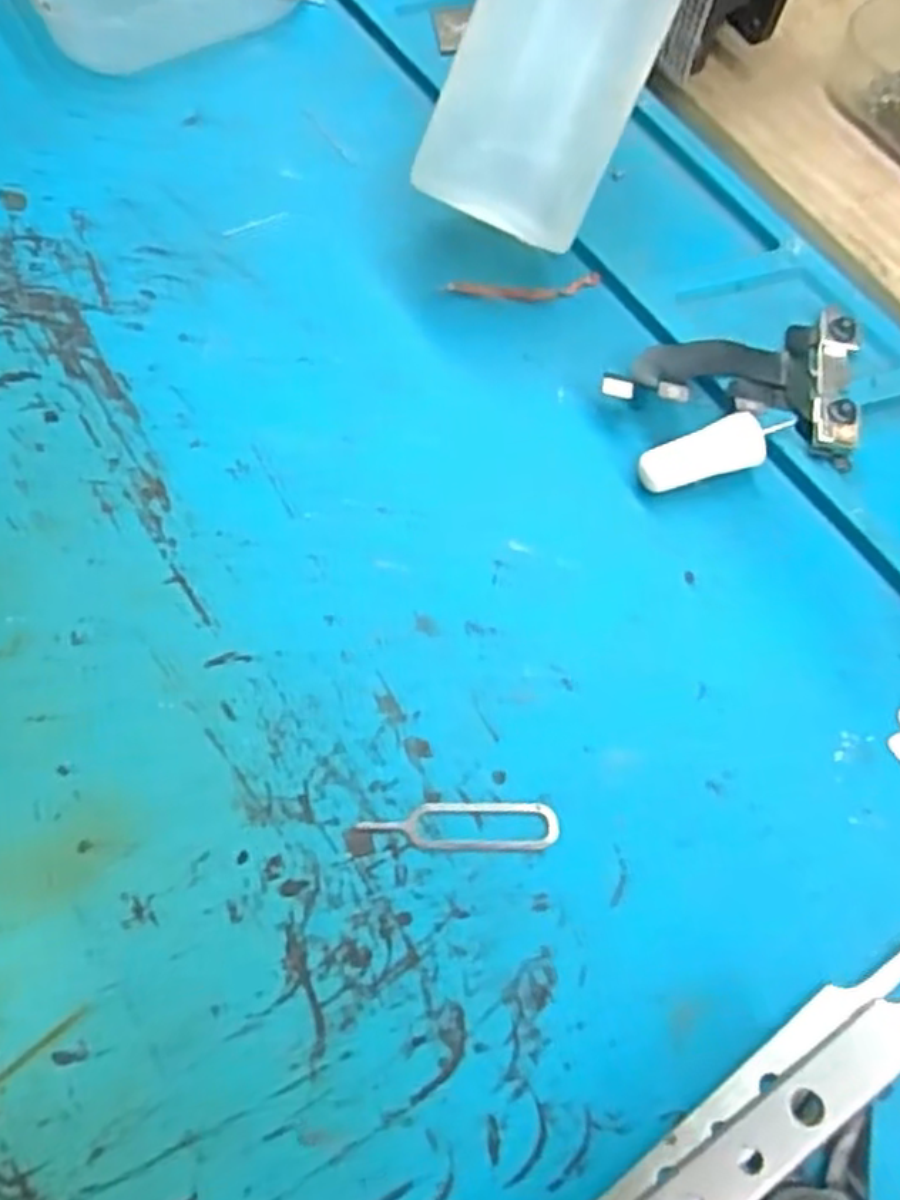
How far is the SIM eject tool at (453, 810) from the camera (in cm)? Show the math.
Opposite edges: (353, 827), (560, 827)
Physical size across the line of sight: about 3.4 cm
Size in pixels = 560 - 353 = 207 px
Focal length: about 950 px
Depth = focal length * physical size / size in pixels = 950 * 3.4 / 207 = 15.6 cm
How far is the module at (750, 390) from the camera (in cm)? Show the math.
Opposite edges: (605, 374), (855, 450)
Physical size across the line of sight: about 5.2 cm
Size in pixels = sqrt((855 - 605)^2 + (450 - 374)^2) = 261 px
Depth = focal length * physical size / size in pixels = 950 * 5.2 / 261 = 18.9 cm
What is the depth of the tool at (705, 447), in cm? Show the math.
Opposite edges: (636, 468), (795, 423)
Physical size across the line of sight: about 3.1 cm
Size in pixels = sqrt((795 - 636)^2 + (468 - 423)^2) = 165 px
Depth = focal length * physical size / size in pixels = 950 * 3.1 / 165 = 17.8 cm
